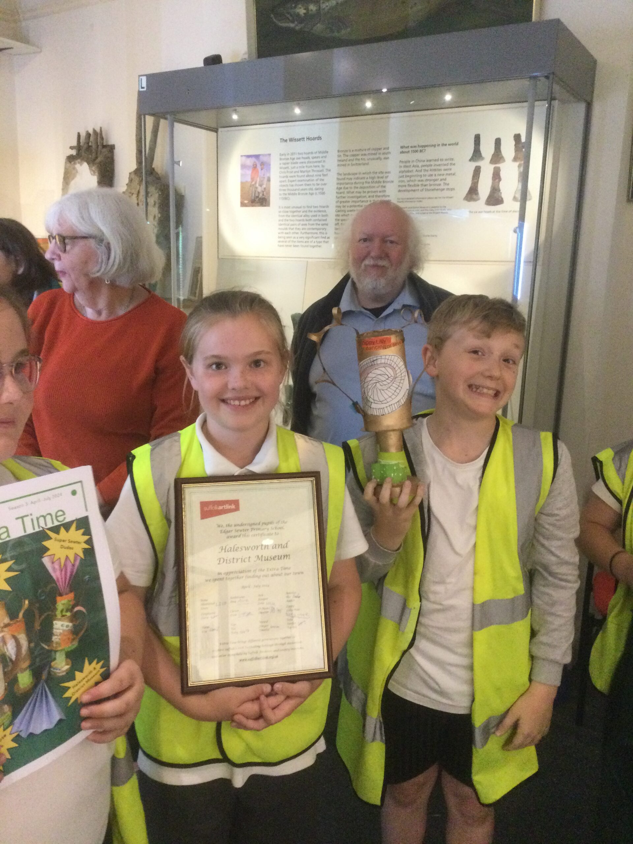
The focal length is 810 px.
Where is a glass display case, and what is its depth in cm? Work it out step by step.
Location: (399, 148)
Opposite edges: (166, 155), (578, 189)
Size in pixels = √((578 - 166)² + (189 - 155)²) = 413 px
True size ≈ 127.2 cm
Distance = focal length · true size / size in pixels = 810 · 127.2 / 413 = 249.5 cm
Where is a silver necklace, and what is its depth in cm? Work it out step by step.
Location: (123, 311)
Opposite edges: (76, 307), (133, 300)
Size in pixels = √((133 - 76)² + (307 - 300)²) = 57 px
True size ≈ 13.8 cm
Distance = focal length · true size / size in pixels = 810 · 13.8 / 57 = 196.1 cm
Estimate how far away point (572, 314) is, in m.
2.56
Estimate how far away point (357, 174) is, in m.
2.62
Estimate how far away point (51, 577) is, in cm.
121.3
